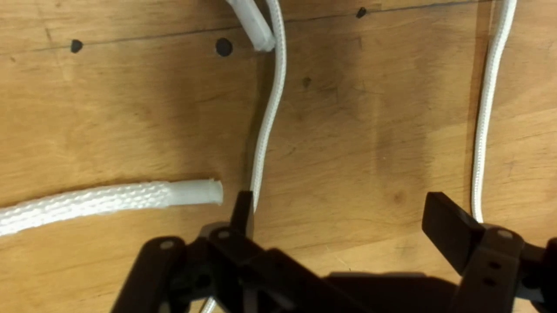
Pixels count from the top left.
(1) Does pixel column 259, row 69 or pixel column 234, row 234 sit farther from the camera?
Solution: Pixel column 259, row 69.
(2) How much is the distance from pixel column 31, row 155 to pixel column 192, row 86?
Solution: 9.1cm.
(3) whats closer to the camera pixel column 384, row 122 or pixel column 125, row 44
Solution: Pixel column 125, row 44.
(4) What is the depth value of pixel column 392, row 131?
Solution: 20.7cm.
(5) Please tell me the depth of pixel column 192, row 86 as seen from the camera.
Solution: 17.2cm.
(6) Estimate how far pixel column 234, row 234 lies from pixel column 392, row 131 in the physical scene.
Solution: 13.7cm.
